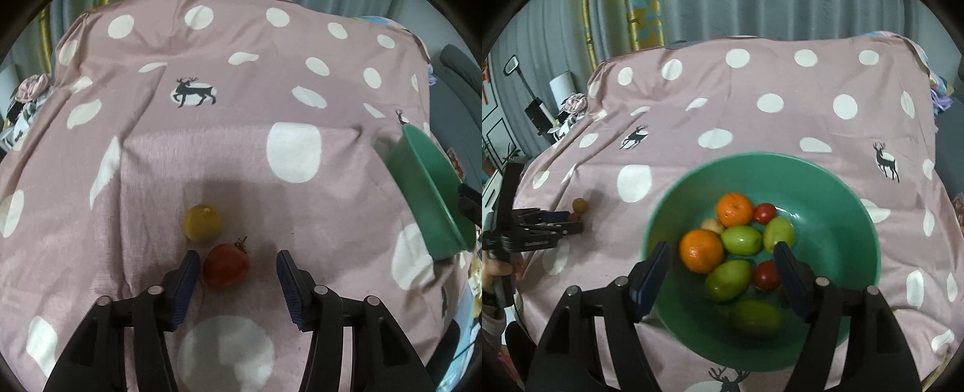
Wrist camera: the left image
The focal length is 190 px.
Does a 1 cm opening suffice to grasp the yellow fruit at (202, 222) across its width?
Nope.
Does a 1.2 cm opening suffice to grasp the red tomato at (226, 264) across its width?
Nope.
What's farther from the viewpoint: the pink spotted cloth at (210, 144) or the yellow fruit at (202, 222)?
Of the pink spotted cloth at (210, 144) and the yellow fruit at (202, 222), the camera is farther from the pink spotted cloth.
